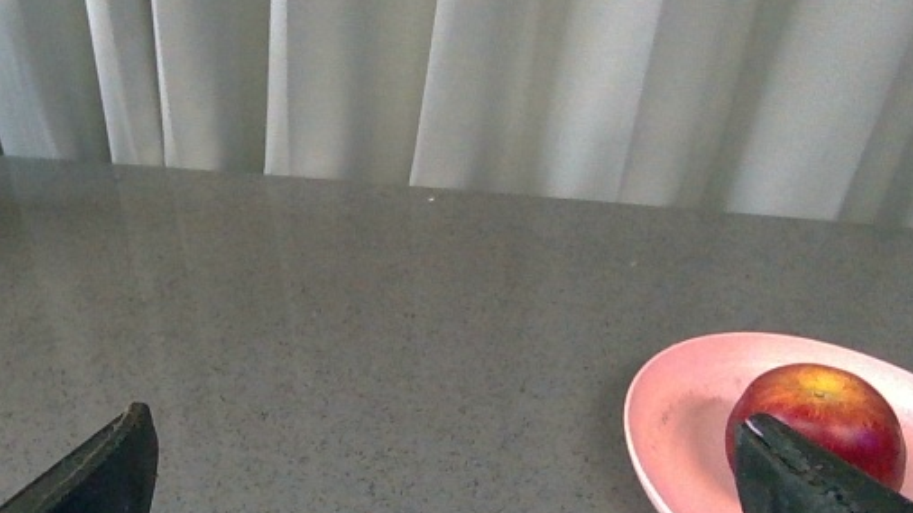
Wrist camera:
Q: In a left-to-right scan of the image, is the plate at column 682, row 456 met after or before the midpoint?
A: After
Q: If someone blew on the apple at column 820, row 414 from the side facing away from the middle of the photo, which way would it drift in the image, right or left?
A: Left
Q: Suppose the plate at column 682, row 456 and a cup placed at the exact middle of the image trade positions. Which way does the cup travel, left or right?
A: Right
